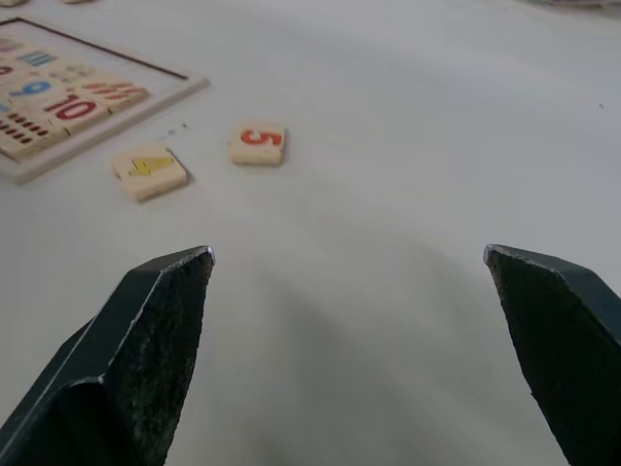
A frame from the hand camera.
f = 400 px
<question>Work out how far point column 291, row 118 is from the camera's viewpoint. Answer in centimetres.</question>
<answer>It's about 22.7 cm away.</answer>
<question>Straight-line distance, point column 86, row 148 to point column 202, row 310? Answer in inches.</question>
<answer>Looks like 5.8 in.</answer>
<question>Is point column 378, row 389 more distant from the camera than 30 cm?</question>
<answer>Nope.</answer>
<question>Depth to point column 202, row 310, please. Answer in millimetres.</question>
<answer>Its depth is about 93 mm.</answer>
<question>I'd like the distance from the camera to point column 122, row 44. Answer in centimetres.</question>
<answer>Approximately 28.6 cm.</answer>
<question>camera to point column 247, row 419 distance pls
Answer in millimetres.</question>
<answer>About 107 mm from the camera.</answer>
